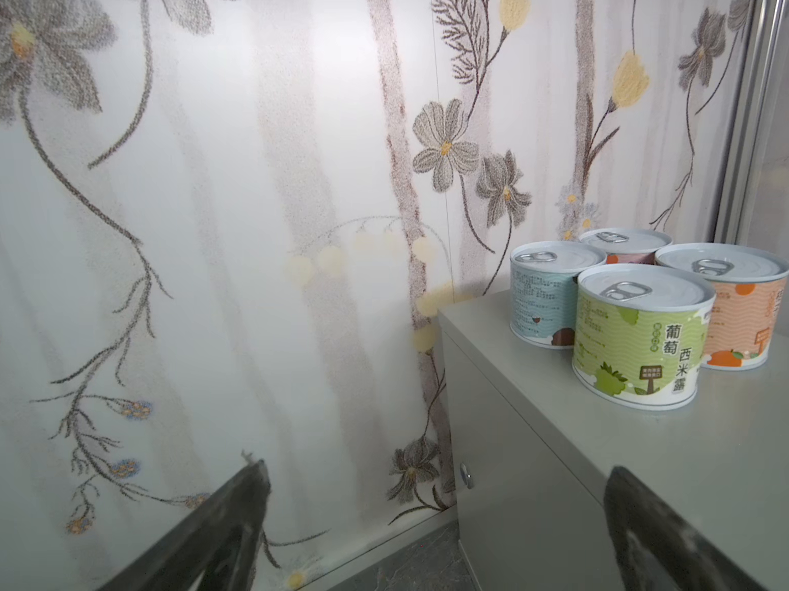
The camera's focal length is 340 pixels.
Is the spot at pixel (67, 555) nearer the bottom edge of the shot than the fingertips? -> yes
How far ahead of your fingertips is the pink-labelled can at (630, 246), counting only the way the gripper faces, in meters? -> approx. 0.21 m
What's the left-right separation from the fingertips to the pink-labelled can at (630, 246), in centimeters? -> right 17 cm
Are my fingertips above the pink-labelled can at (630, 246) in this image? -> no
